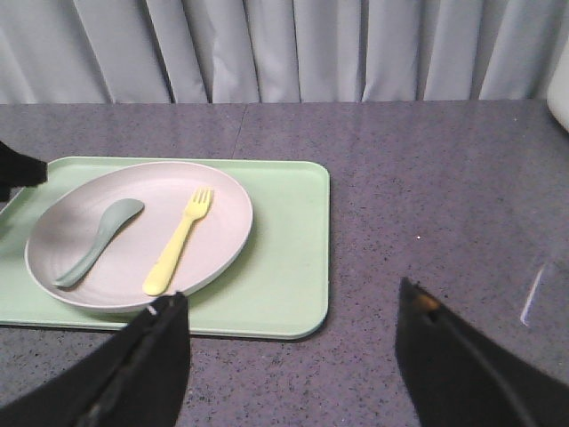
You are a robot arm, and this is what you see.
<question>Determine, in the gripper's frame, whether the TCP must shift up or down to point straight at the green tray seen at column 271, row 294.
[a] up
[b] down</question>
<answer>[b] down</answer>
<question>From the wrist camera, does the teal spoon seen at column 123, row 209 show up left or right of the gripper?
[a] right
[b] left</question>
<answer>[b] left</answer>
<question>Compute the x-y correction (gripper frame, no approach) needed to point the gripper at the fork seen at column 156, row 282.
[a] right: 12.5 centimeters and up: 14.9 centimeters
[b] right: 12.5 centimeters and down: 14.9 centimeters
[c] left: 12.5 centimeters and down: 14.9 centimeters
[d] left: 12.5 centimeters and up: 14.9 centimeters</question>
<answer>[c] left: 12.5 centimeters and down: 14.9 centimeters</answer>
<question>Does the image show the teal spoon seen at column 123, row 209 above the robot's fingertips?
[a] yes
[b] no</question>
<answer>[a] yes</answer>
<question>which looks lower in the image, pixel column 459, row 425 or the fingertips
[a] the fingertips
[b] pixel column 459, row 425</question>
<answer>[b] pixel column 459, row 425</answer>
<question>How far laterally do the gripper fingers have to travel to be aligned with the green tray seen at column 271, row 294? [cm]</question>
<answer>left: 1.4 centimeters</answer>
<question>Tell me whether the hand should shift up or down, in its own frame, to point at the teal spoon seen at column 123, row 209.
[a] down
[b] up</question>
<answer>[a] down</answer>
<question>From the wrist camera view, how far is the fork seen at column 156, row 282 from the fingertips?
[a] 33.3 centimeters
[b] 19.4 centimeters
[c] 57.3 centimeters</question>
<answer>[a] 33.3 centimeters</answer>
